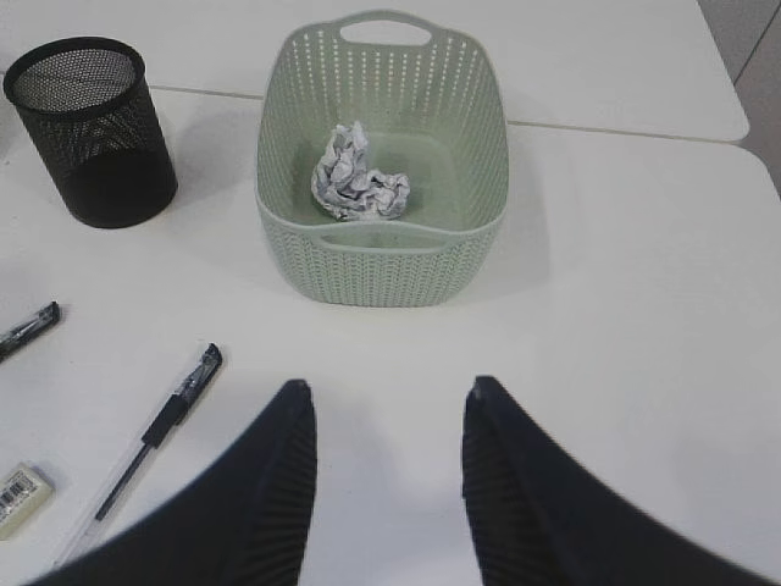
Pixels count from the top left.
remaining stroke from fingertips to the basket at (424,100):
40.2 cm
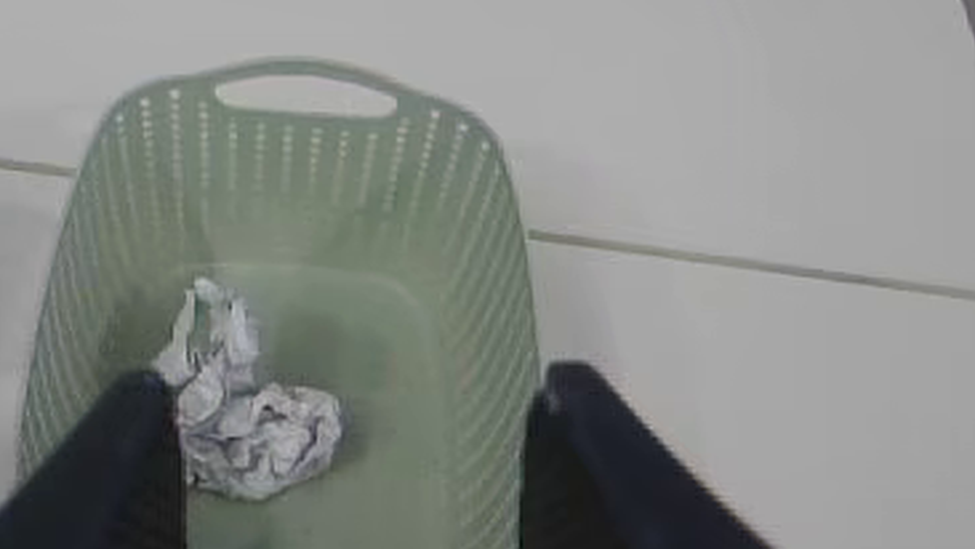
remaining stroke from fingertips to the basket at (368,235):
36.2 cm
